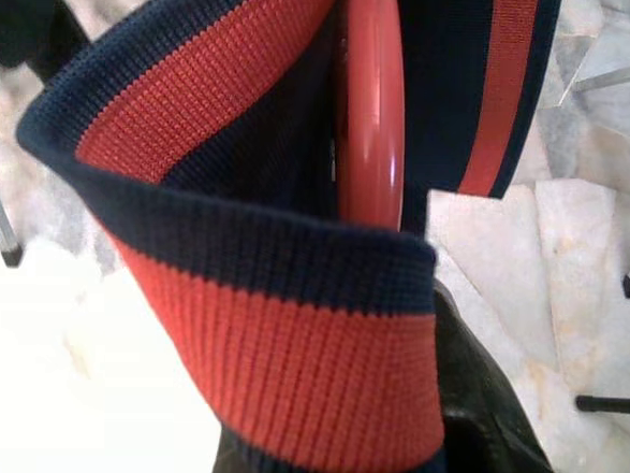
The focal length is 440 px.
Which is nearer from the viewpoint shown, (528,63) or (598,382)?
(528,63)

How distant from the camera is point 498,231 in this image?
764mm

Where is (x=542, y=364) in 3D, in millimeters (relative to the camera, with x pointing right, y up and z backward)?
(360, -203, -686)

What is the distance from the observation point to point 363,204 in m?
0.064

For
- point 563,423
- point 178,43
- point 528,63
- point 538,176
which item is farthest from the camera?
point 538,176

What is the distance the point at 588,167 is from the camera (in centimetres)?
81.4

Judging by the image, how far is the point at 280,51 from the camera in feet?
0.204

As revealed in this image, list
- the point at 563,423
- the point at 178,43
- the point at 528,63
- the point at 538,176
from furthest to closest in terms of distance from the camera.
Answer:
1. the point at 538,176
2. the point at 563,423
3. the point at 528,63
4. the point at 178,43

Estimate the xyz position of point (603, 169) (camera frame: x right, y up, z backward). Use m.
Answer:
(0.546, 0.127, -0.813)

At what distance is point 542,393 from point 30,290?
84.8 cm

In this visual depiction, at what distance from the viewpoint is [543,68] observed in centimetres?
10.7

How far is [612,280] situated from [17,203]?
41.78 inches

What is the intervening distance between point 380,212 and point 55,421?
2.558 feet

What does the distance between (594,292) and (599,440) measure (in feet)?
0.748

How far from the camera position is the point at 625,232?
0.765m

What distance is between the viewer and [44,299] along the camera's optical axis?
72.3cm

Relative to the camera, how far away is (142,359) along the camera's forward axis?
0.692 meters

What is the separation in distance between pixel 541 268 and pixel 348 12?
2.560 ft

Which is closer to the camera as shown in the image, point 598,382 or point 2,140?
point 598,382

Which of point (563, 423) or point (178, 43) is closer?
point (178, 43)

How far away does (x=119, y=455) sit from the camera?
2.108 feet

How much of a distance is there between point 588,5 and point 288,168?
120.9 centimetres

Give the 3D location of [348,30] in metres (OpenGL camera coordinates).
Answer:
(0.005, 0.032, -0.067)
